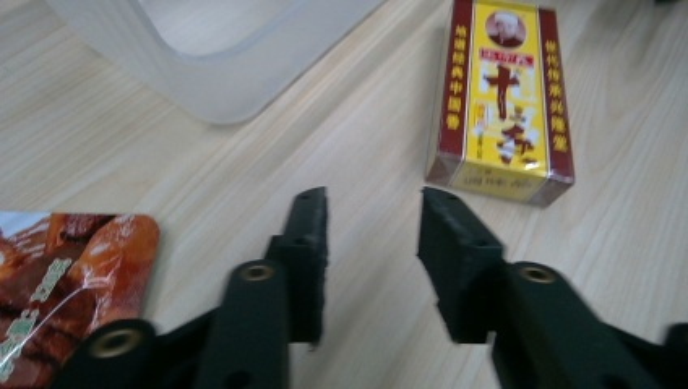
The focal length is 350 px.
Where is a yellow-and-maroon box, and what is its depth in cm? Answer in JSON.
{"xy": [500, 141], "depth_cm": 15.4}
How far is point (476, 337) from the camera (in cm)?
7.9
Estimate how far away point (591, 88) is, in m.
0.205
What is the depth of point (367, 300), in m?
0.144
